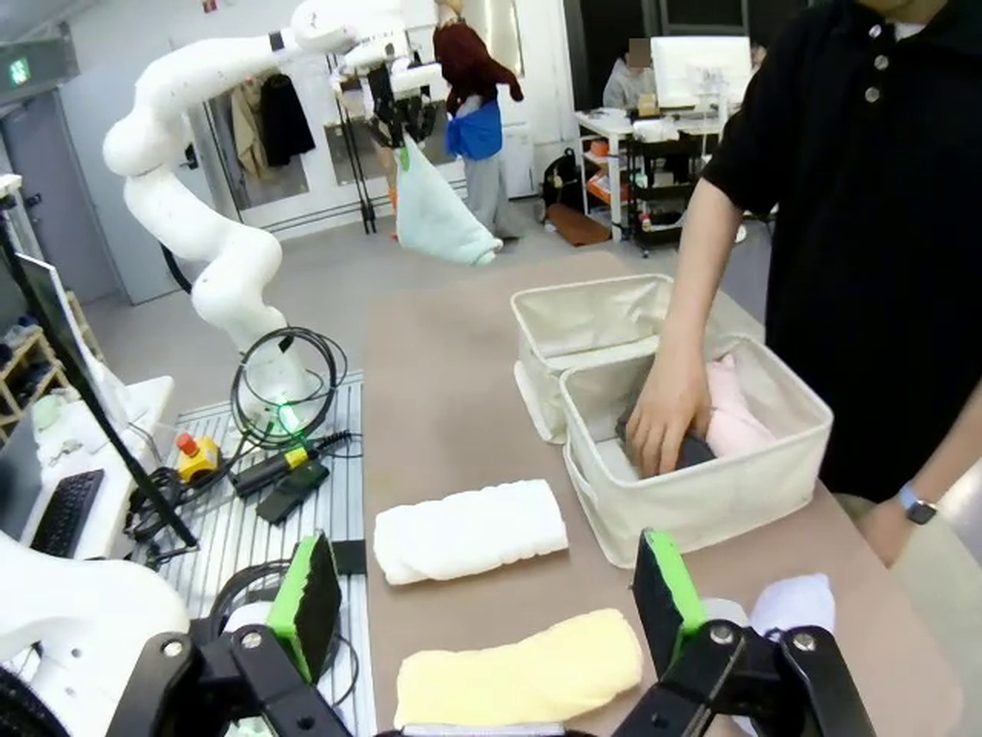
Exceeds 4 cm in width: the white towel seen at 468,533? Yes.
